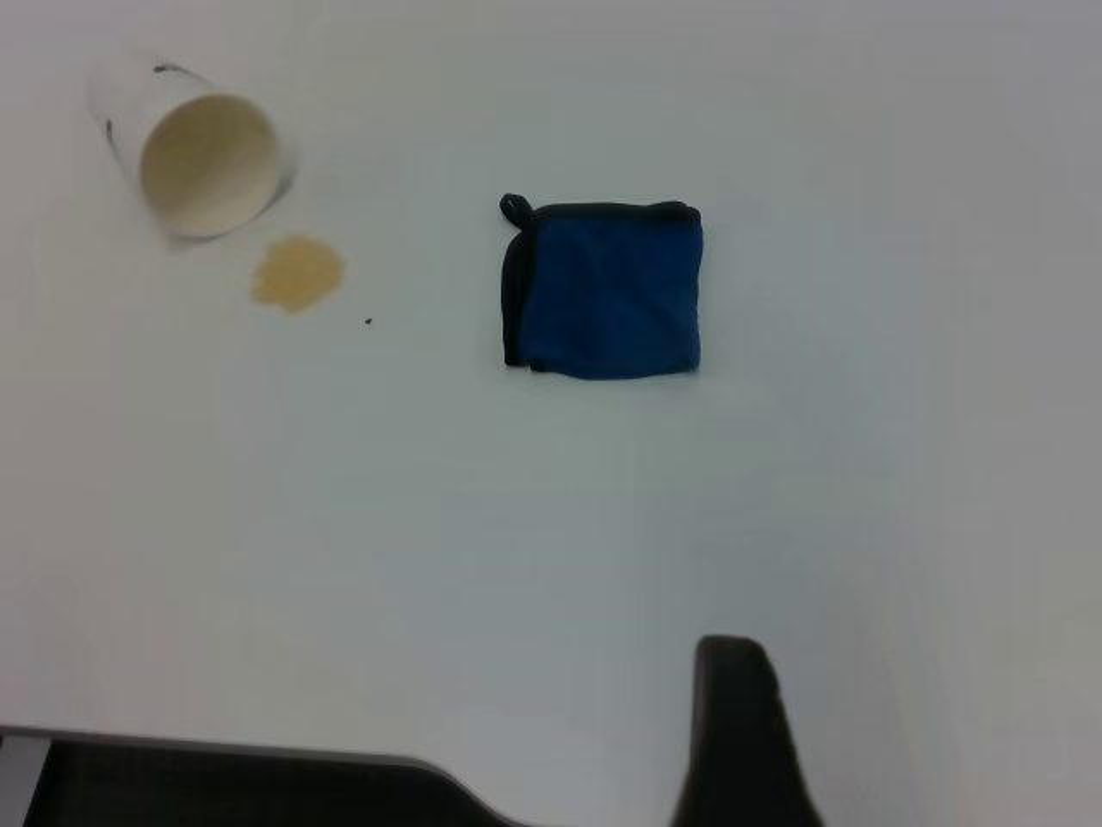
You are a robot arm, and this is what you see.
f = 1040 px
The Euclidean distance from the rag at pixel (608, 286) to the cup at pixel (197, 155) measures 25.3 centimetres.
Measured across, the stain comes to 4.9 centimetres.
